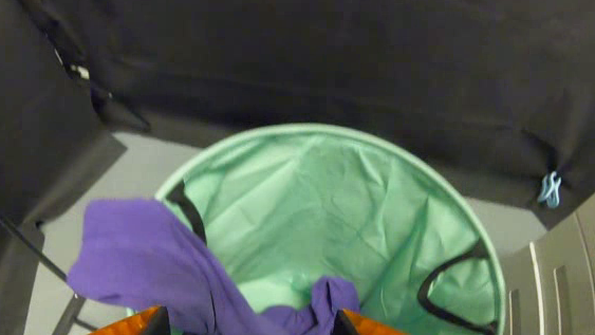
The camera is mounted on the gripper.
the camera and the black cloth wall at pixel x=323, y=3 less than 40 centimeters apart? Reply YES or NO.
NO
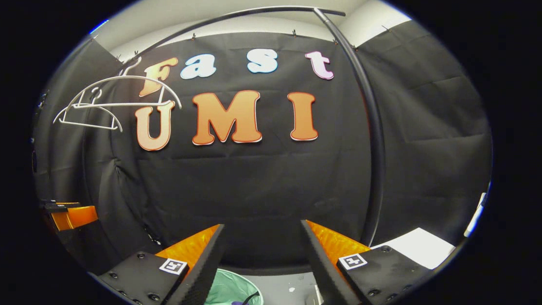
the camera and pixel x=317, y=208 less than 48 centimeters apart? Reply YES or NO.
NO
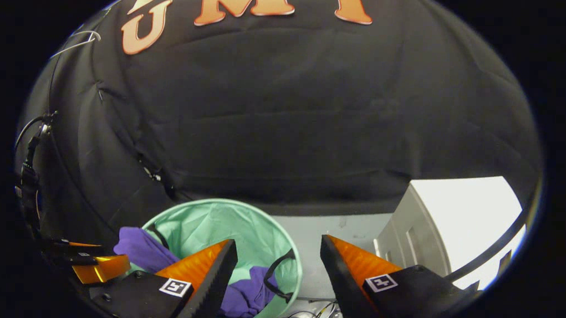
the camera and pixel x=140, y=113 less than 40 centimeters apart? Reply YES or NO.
NO
